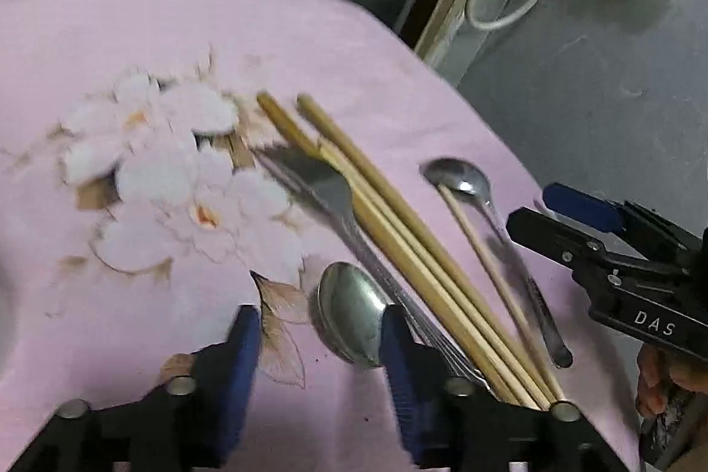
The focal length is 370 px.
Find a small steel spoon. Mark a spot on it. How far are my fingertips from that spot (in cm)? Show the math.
Where the fingertips would meet: pixel (316, 317), depth ≈ 13.1 cm
Small steel spoon: pixel (350, 302), depth ≈ 13.7 cm
Forward = object depth - fingertip depth = 13.7 - 13.1 = 0.6 cm
Right of the fingertips ≈ 1.3 cm
Down from the fingertips ≈ -0.4 cm
Distance = √(forward² + right² + down²) = √(0.6² + 1.3² + (-0.4)²) = 1.5 cm
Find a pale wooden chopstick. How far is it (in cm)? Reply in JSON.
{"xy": [542, 360], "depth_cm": 15.9}
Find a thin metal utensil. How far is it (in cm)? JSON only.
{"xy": [313, 179], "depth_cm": 18.4}
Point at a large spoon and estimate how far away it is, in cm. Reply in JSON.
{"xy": [461, 176], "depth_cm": 21.2}
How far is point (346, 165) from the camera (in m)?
0.20
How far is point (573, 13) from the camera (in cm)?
57.2
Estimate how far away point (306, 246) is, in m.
0.16
